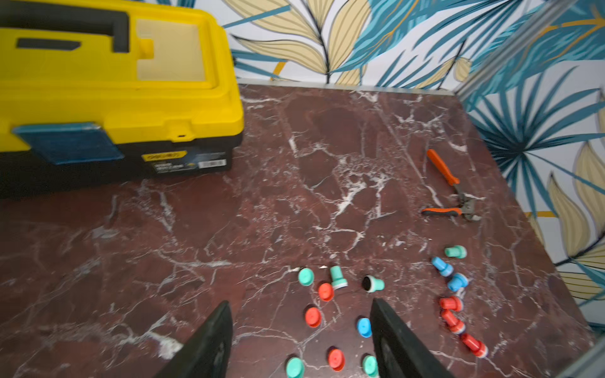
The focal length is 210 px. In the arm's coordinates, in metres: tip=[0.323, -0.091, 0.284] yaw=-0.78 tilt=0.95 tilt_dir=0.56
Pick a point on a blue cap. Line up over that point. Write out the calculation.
Blue cap: pixel (362, 326)
Where the gripper would land: (249, 300)
Offset right in the picture ≈ 0.193 m
Offset up in the picture ≈ -0.039 m
Picture right, in the arm's axes = (cos(yaw), sin(yaw)) = (cos(-0.78), sin(-0.78)) = (0.711, -0.703)
Picture up, in the arm's axes = (-sin(yaw), cos(yaw)) = (0.703, 0.711)
Move = offset right × picture right + offset up × picture up = 0.193 × (0.711, -0.703) + (-0.039) × (0.703, 0.711) = (0.110, -0.163) m
New position = tip + move = (0.323, -0.091) + (0.110, -0.163) = (0.433, -0.254) m
Distance to move = √(0.110² + (-0.163)²) = 0.197 m
Lined up to begin with (within 0.02 m)? 0.197 ≥ 0.02, so no
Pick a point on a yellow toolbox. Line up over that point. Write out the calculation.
Yellow toolbox: pixel (120, 104)
Where the gripper would land: (249, 300)
Offset right in the picture ≈ -0.161 m
Offset up in the picture ≈ 0.171 m
Picture right, in the arm's axes = (cos(yaw), sin(yaw)) = (cos(-0.78), sin(-0.78)) = (0.711, -0.703)
Picture up, in the arm's axes = (-sin(yaw), cos(yaw)) = (0.703, 0.711)
Move = offset right × picture right + offset up × picture up = -0.161 × (0.711, -0.703) + 0.171 × (0.703, 0.711) = (0.006, 0.235) m
New position = tip + move = (0.323, -0.091) + (0.006, 0.235) = (0.329, 0.144) m
Distance to move = √(0.006² + 0.235²) = 0.235 m
Lined up to begin with (within 0.02 m)? 0.235 ≥ 0.02, so no
